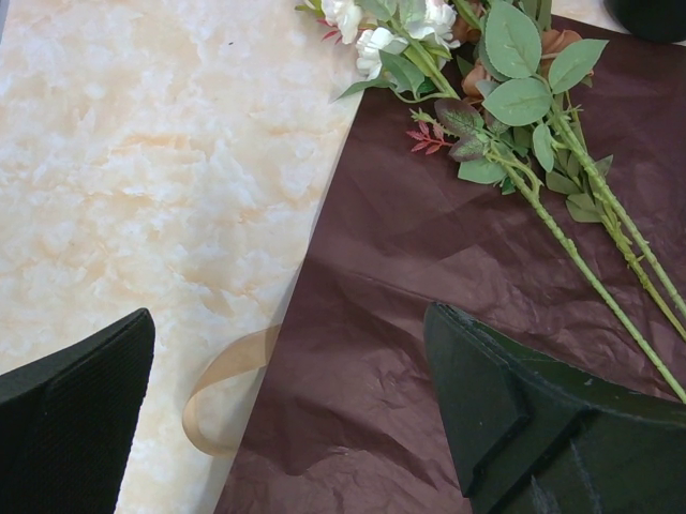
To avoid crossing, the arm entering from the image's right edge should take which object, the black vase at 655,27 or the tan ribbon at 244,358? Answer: the black vase
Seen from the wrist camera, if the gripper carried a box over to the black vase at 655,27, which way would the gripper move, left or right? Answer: right
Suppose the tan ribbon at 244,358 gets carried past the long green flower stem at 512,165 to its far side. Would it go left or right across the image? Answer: right
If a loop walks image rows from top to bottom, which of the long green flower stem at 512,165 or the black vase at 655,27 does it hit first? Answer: the black vase
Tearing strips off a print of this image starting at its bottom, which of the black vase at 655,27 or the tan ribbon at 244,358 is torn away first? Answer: the tan ribbon
